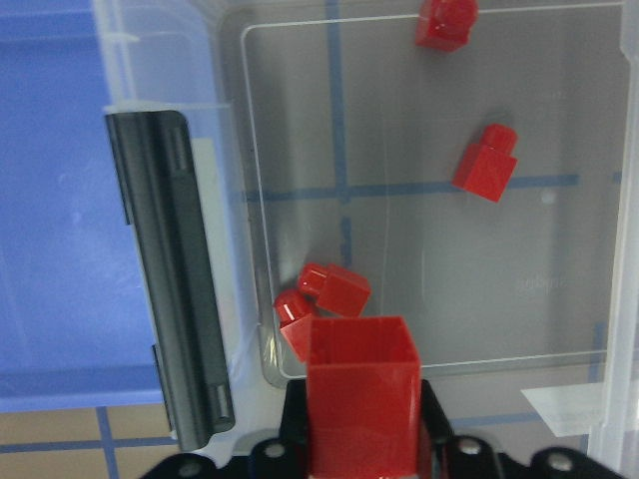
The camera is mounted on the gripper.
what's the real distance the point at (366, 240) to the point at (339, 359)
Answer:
It comes to 23.1 cm.
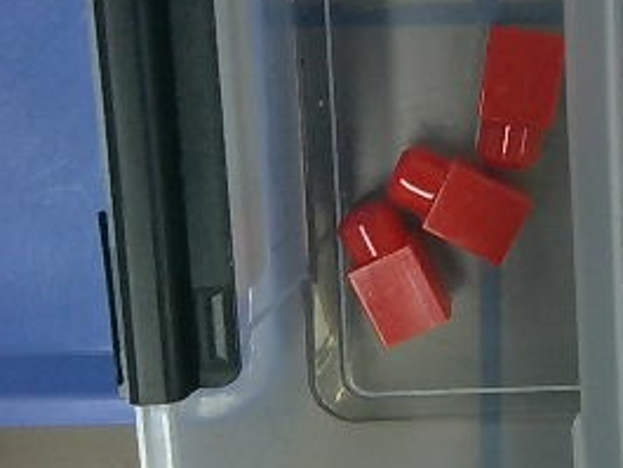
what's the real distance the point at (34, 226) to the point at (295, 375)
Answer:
It comes to 13.3 cm.
